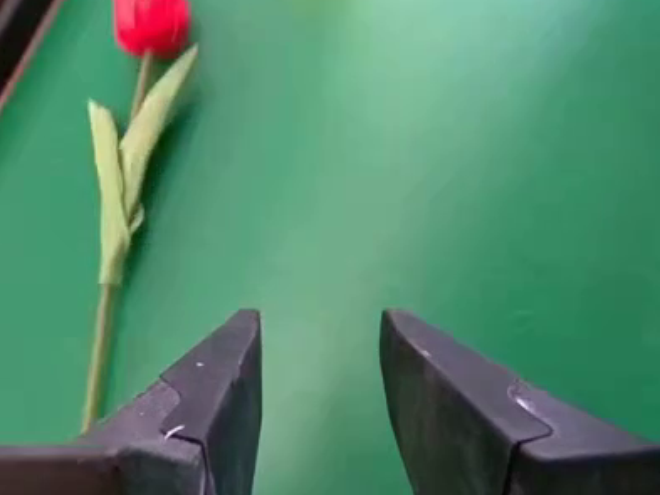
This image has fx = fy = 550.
> At what distance from the camera does point (528, 351) appear?
205 mm
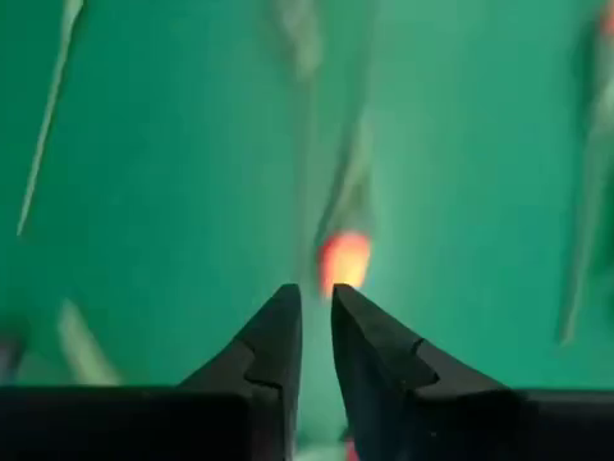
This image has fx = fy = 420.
> At what distance from the camera does point (532, 177) appear?
374 mm
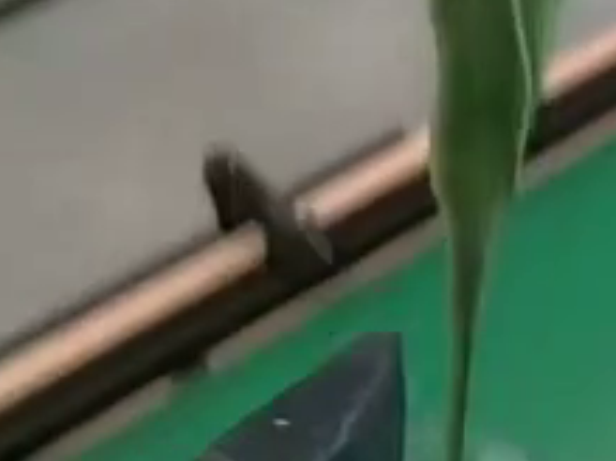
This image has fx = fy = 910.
> At what distance from the camera does point (420, 223) appear?
415 mm
